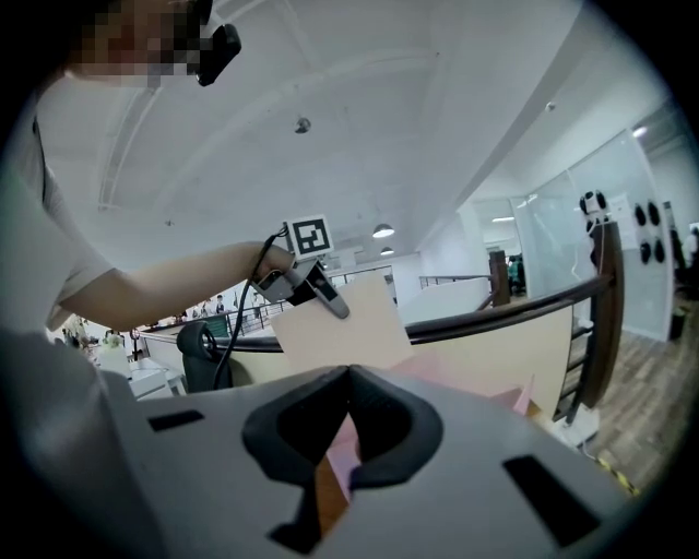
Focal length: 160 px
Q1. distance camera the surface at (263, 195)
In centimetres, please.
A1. Roughly 336.7 cm

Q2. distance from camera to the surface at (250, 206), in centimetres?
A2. Roughly 359.3 cm

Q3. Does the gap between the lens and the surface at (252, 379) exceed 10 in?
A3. Yes

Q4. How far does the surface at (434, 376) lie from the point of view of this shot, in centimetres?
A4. Roughly 45.2 cm

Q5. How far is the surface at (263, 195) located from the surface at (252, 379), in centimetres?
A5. Roughly 403.9 cm

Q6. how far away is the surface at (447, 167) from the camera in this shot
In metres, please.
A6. Roughly 2.026 m

